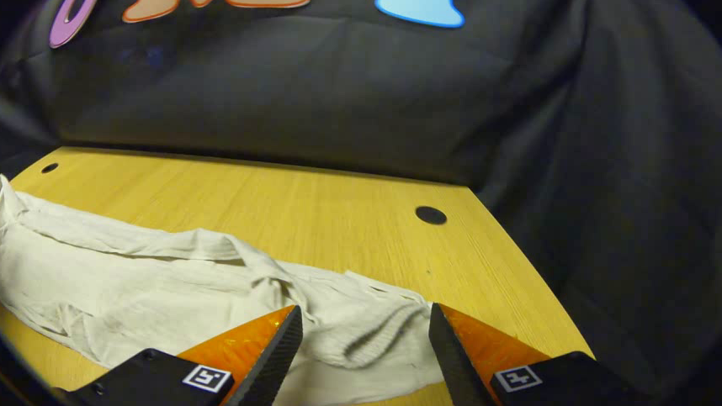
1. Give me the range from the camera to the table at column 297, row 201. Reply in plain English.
Maybe 0.394 m.
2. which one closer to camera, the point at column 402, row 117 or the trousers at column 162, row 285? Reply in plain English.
The trousers at column 162, row 285.
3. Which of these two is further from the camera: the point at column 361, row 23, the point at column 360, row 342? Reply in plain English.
The point at column 361, row 23 is the farther one.
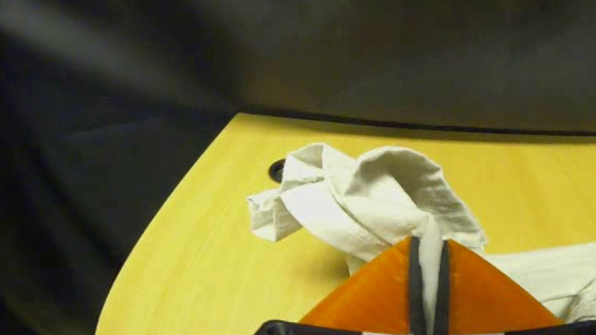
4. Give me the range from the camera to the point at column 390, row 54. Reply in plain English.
Maybe 0.388 m.
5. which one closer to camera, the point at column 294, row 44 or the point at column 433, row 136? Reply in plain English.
The point at column 294, row 44.
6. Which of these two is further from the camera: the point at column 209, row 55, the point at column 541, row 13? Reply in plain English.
The point at column 209, row 55 is the farther one.
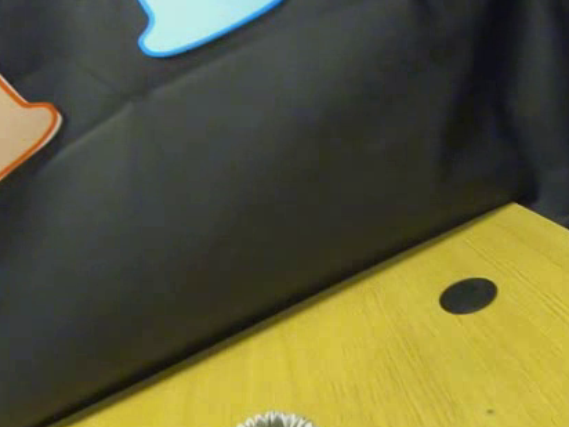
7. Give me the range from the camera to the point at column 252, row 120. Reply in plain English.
Maybe 0.455 m.
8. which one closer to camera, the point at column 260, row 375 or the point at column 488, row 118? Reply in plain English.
The point at column 260, row 375.
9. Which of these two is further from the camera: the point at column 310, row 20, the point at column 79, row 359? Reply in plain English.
The point at column 79, row 359 is the farther one.
